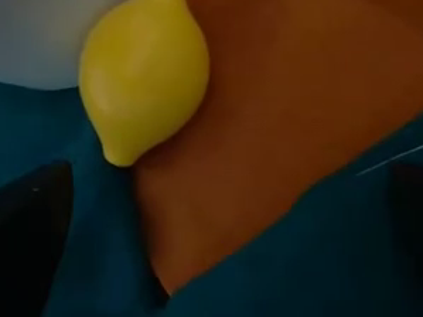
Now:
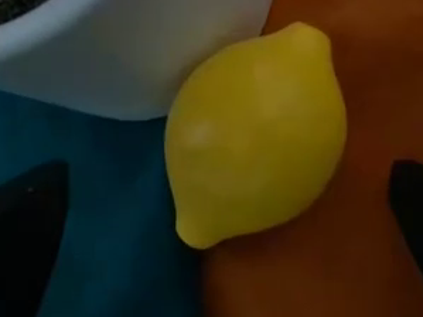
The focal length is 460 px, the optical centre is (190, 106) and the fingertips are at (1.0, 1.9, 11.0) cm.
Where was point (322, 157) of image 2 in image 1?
[191, 75]
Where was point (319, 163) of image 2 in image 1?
[190, 80]
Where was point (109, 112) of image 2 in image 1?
[44, 82]
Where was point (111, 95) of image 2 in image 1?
[36, 63]
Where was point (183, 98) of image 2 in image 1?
[85, 56]
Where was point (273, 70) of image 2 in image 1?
[143, 20]
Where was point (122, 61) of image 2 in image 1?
[30, 31]
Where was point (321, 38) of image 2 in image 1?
out of view
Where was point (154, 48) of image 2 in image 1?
[53, 19]
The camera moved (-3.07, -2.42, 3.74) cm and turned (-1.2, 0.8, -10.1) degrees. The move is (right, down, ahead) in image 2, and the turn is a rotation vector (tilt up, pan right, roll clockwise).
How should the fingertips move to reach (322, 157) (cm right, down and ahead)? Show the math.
In image 1: (191, 75)
Lens distortion: small
With the camera's turn undone = (191, 75) rotated by (1.2, -0.8, 10.1) degrees = (191, 65)
Parallax in x = 191 - 322 = -131 px
Pixels from centre = 191 - 190 = 1 px
Depth = (focal length * move right - pixels from centre * move ahead) / parallax = (460 * (-3.07) - 1 * 3.74) / (-131) = (-1412.2 - 3.74) / (-131) = -1415.94 / (-131) = 10.8 cm
Right of the camera = (x - centre x) * depth / focal length = (322 - 190) * 10.8 / 460 = 3.1 cm
Down from the camera = (y - centre y) * depth / focal length = (157 - 106) * 10.8 / 460 = 1.2 cm
Offset = (right, down, depth) - fingertips = (3.1, 1.2, 10.8) - (1.0, 1.9, 11.0) = (2.1, -0.7, -0.2) cm
Is that point where the fingertips would close? maybe
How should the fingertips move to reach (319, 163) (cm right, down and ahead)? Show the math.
In image 1: (190, 80)
Lens distortion: small
With the camera's turn undone = (190, 80) rotated by (1.2, -0.8, 10.1) degrees = (189, 70)
Parallax in x = 189 - 319 = -130 px
Pixels from centre = 189 - 190 = -1 px
Depth = (focal length * move right - pixels from centre * move ahead) / parallax = (460 * (-3.07) - (-1) * 3.74) / (-130) = (-1412.2 - (-3.74)) / (-130) = -1408.46 / (-130) = 10.8 cm
Right of the camera = (x - centre x) * depth / focal length = (319 - 190) * 10.8 / 460 = 3.0 cm
Down from the camera = (y - centre y) * depth / focal length = (163 - 106) * 10.8 / 460 = 1.3 cm
Offset = (right, down, depth) - fingertips = (3.0, 1.3, 10.8) - (1.0, 1.9, 11.0) = (2.0, -0.6, -0.2) cm
Is that point where the fingertips would close? maybe
